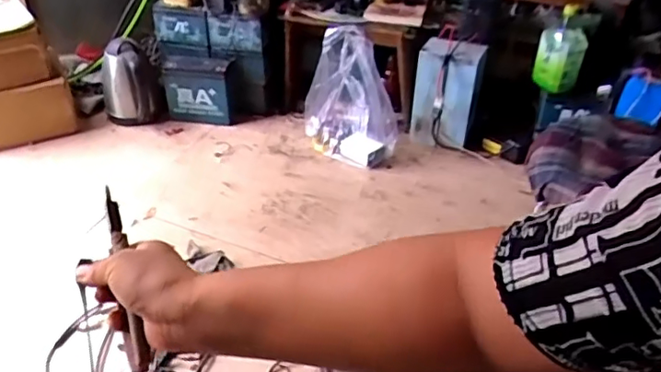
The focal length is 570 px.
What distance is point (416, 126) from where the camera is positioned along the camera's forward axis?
157.8 cm

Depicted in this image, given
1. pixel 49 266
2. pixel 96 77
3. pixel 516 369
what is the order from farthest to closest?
pixel 96 77, pixel 49 266, pixel 516 369

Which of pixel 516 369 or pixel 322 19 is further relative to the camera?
pixel 322 19

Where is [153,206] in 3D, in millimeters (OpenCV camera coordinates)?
(-405, 47, 1298)

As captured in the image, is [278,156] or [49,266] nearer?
[49,266]

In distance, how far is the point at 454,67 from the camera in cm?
149.0

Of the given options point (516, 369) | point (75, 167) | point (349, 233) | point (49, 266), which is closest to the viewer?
point (516, 369)

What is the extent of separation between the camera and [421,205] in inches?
53.62

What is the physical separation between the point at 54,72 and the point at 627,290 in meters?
1.584

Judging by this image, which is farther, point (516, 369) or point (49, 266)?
point (49, 266)

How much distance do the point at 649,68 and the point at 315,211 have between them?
86.2cm

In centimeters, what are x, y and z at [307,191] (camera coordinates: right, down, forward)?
(-5.8, 1.5, 139.1)

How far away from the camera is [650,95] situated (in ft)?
4.382

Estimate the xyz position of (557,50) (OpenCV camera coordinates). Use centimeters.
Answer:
(56.3, -33.7, 140.9)

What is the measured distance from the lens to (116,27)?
5.461 ft

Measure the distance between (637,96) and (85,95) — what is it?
1554 mm

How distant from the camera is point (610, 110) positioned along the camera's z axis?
4.514 ft

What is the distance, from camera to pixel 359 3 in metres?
1.664

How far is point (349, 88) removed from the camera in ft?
4.905

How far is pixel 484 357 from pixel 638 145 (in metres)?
0.991

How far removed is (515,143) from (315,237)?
0.649m

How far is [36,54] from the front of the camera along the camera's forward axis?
4.701ft

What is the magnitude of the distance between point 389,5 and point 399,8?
0.029m
